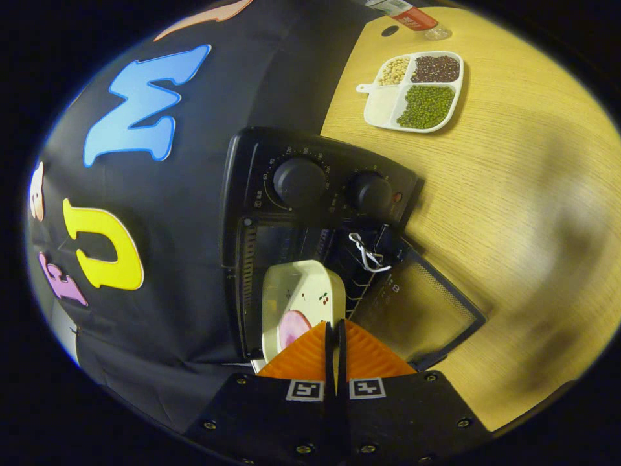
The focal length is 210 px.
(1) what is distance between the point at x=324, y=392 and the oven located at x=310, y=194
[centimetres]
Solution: 12.9 centimetres or so.
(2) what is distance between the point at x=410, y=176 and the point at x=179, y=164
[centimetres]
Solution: 42.8 centimetres or so.
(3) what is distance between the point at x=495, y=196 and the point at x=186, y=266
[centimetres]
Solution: 64.0 centimetres or so.
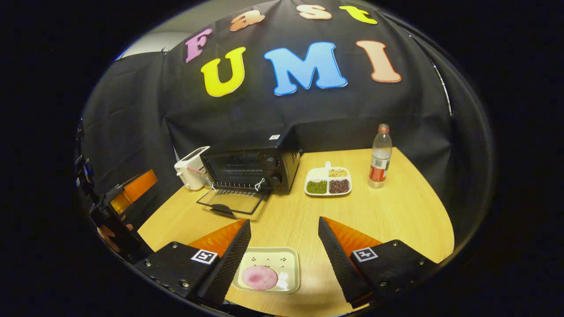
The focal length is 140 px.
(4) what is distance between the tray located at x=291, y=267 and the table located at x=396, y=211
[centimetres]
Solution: 30.8 centimetres or so.
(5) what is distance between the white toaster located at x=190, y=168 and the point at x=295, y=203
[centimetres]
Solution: 49.0 centimetres or so.
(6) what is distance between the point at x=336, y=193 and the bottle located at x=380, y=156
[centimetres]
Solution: 17.9 centimetres or so.
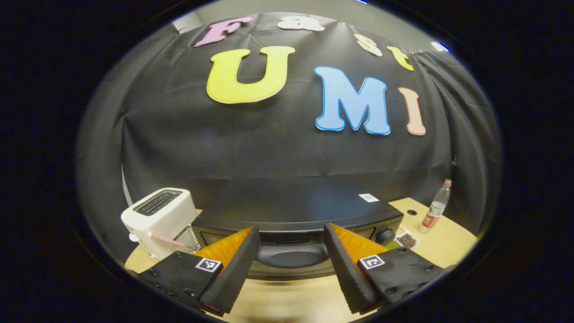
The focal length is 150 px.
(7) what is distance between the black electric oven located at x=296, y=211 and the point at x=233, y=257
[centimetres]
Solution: 15.7 centimetres or so.
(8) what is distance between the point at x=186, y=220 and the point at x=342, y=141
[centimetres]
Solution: 61.2 centimetres or so.
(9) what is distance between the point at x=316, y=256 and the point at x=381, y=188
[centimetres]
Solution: 60.9 centimetres or so.
